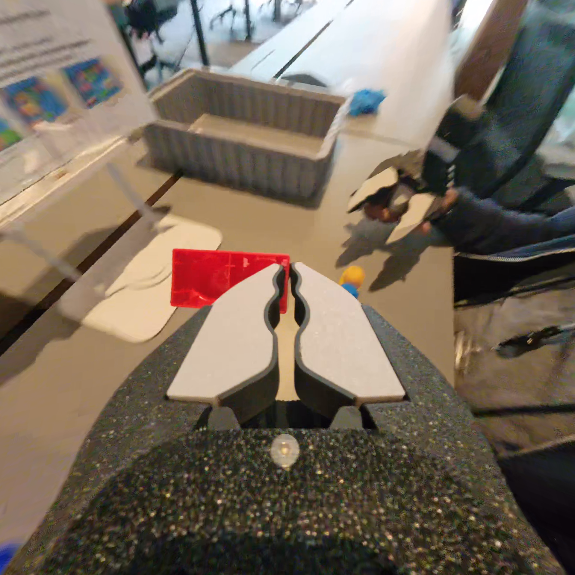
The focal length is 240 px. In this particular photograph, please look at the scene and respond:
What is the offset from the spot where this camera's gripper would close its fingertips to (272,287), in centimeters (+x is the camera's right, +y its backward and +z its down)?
(-0.6, 4.1, 0.8)

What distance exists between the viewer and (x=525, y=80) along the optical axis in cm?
85.3

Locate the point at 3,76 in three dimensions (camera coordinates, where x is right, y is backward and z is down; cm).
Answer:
(-25.9, -22.0, -19.3)

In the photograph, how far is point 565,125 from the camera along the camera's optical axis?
229.7 cm

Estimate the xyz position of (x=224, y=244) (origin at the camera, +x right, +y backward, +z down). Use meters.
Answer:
(-0.115, -0.438, -0.078)

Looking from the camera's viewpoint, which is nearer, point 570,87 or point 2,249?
point 2,249

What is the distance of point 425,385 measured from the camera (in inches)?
2.70

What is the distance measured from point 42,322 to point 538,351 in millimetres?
670

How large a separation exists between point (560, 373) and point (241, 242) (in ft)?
1.548

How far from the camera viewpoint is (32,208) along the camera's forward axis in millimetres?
247

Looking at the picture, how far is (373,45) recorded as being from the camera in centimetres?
107.9

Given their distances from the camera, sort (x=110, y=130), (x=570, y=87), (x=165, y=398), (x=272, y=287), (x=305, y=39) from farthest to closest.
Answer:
(x=305, y=39)
(x=570, y=87)
(x=110, y=130)
(x=272, y=287)
(x=165, y=398)

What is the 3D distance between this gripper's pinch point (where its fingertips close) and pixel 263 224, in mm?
340

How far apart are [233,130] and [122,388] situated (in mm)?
737

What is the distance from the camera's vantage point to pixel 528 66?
834 mm

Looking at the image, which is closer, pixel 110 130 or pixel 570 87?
pixel 110 130

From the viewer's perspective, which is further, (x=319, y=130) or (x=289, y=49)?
(x=289, y=49)

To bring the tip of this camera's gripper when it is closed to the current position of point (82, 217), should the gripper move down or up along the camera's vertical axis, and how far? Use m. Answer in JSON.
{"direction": "up", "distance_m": 0.126}

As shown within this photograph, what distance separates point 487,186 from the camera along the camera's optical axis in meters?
1.014

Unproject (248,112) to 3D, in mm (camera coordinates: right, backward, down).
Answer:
(-104, -636, -463)

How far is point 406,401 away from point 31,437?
1.341ft

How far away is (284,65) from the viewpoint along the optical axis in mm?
901

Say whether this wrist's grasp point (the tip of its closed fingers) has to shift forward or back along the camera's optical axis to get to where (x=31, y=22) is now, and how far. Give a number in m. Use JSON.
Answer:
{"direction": "forward", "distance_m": 0.070}

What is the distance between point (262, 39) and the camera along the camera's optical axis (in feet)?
11.167

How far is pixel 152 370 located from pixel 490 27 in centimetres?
191.2

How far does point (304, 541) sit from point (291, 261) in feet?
1.299

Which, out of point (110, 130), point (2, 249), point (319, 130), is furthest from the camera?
point (319, 130)
